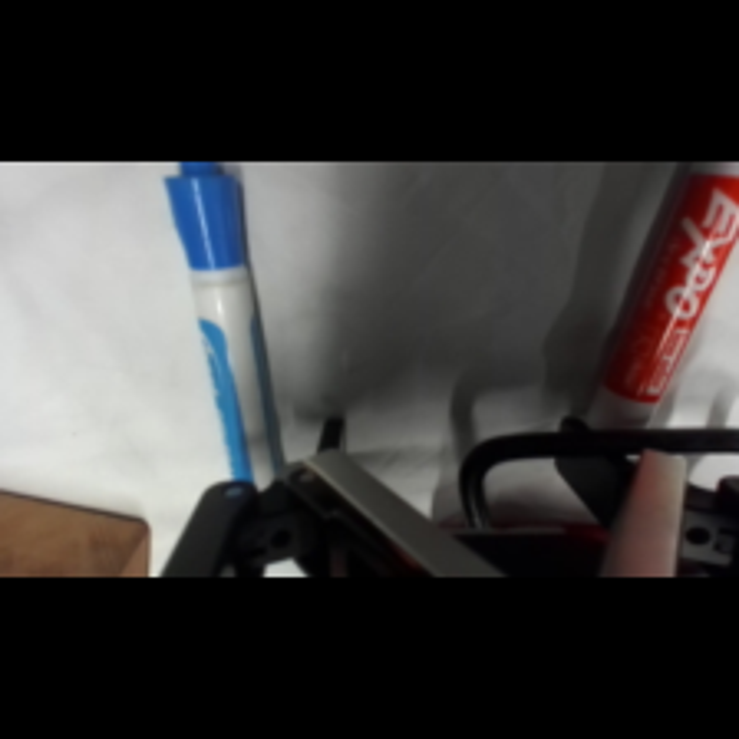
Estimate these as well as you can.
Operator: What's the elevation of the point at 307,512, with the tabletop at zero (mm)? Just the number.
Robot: 54
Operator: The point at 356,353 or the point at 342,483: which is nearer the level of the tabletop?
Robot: point at 356,353
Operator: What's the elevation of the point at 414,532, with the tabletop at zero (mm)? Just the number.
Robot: 72
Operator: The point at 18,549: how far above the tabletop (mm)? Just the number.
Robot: 23
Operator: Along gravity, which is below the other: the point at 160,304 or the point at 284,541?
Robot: point at 160,304
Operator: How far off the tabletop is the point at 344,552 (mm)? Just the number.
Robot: 65
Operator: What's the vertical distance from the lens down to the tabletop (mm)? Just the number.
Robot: 130
